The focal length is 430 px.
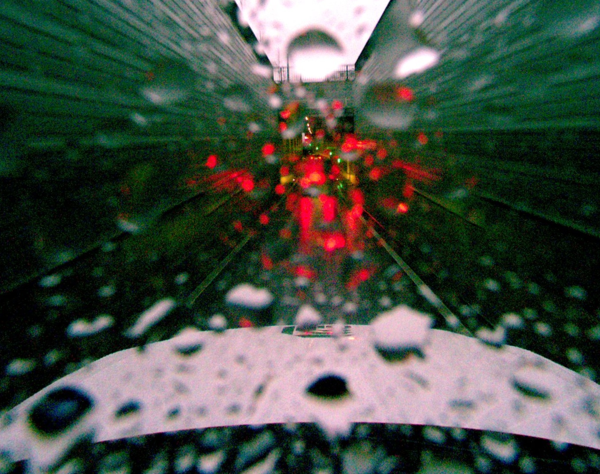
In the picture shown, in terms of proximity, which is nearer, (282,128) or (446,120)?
(446,120)

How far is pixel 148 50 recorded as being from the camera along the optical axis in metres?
5.60

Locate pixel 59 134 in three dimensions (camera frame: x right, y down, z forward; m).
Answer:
(-2.14, -0.91, 3.73)

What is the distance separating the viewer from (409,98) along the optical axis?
10.9 metres

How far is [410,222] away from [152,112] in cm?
728

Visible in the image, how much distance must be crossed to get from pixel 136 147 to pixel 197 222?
9.41ft

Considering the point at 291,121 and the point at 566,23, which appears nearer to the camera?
the point at 566,23

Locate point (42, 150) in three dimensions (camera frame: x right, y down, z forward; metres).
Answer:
(-2.14, -0.72, 3.52)

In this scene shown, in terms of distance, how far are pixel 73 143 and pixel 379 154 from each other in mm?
13911

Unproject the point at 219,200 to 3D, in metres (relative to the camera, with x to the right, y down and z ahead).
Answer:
(-1.90, -0.87, 10.04)

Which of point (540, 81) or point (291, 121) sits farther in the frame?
point (291, 121)

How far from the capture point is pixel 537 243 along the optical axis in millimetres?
5081

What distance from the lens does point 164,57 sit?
612 centimetres

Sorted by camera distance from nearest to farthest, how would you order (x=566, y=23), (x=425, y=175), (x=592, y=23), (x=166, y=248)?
(x=592, y=23)
(x=566, y=23)
(x=166, y=248)
(x=425, y=175)

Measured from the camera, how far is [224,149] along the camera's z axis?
10546 millimetres

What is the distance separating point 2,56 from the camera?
2960 millimetres

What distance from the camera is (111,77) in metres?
4.58

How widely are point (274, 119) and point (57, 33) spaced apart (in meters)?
20.6

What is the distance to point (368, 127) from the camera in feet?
62.6

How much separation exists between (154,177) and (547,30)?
5187 mm

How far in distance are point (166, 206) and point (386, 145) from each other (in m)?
10.2

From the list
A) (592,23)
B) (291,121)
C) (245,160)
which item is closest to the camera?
(592,23)

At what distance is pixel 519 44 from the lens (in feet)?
15.9
